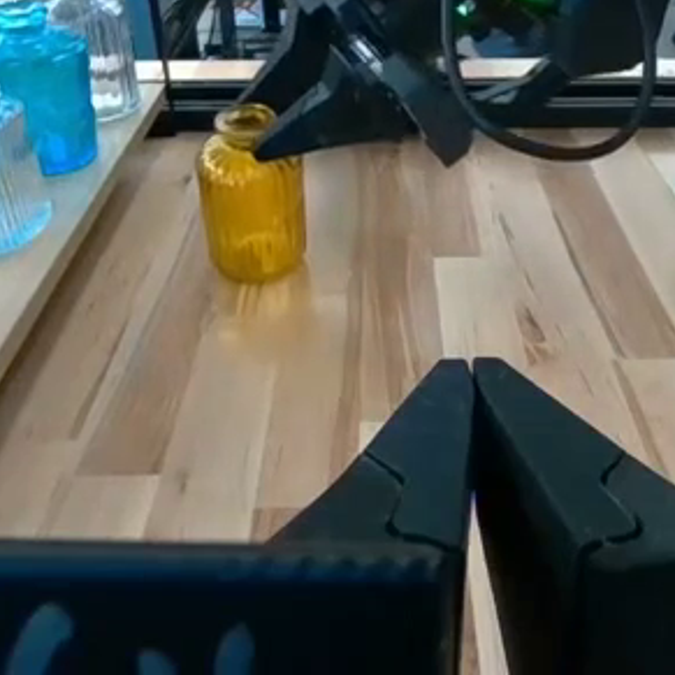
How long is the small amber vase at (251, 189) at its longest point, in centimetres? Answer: Approximately 10.5cm.
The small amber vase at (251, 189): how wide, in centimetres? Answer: Approximately 5.9cm.
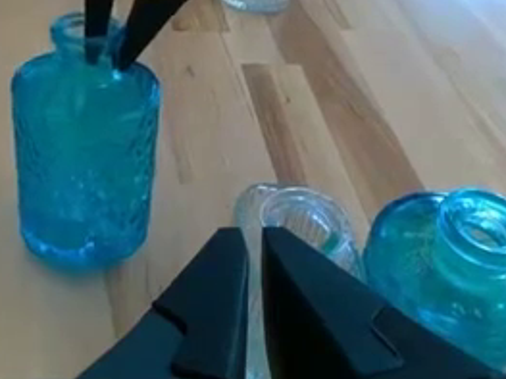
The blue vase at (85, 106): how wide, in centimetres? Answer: Approximately 5.7cm.
